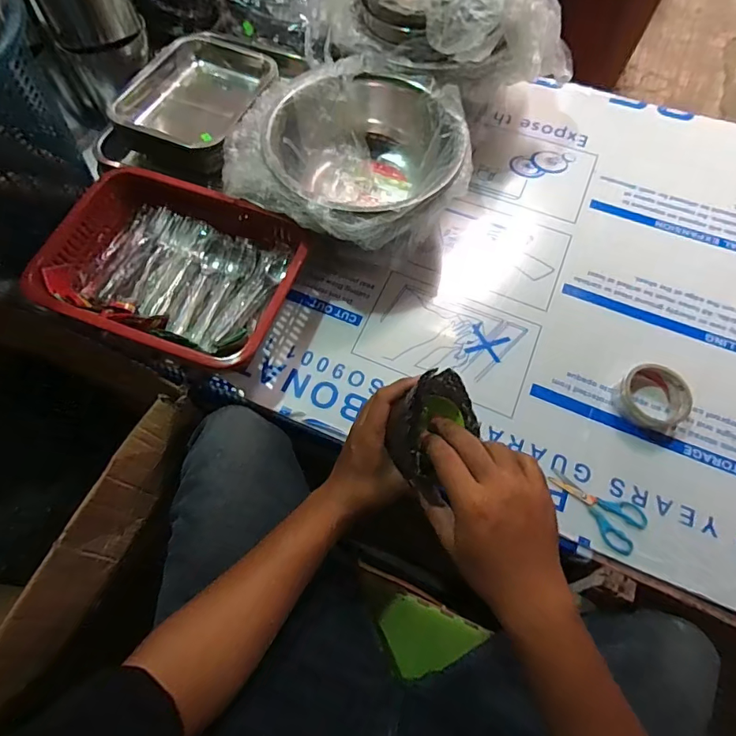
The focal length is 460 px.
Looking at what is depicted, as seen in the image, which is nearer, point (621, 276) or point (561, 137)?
point (621, 276)

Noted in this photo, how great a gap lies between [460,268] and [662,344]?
31.7cm

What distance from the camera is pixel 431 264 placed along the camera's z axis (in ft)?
2.41

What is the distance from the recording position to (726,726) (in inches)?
34.94

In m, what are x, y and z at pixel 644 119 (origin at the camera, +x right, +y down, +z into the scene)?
(0.497, -0.448, 0.828)

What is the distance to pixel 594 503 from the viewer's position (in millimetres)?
588

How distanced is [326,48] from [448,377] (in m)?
0.65

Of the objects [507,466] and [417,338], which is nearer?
[507,466]

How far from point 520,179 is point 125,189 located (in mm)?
645

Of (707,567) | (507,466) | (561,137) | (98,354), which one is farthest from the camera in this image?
(98,354)

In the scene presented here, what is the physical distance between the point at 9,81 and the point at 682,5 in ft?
6.83

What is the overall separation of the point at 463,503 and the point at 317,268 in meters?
0.49

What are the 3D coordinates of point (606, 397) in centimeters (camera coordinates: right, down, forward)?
(33.5, 4.2, 64.6)

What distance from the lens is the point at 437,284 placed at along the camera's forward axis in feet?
2.36

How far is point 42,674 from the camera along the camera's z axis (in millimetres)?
558

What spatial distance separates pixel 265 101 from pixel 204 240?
0.730 ft

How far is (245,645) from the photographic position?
390mm

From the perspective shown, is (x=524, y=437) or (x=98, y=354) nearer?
(x=524, y=437)

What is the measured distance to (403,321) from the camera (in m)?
0.69

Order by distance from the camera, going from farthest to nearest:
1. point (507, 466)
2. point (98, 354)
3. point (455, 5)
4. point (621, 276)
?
point (98, 354)
point (621, 276)
point (455, 5)
point (507, 466)

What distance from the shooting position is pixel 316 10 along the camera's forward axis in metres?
0.76

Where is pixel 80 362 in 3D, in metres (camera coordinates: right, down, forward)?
(-0.687, -0.012, 1.097)

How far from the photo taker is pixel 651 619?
0.55 metres
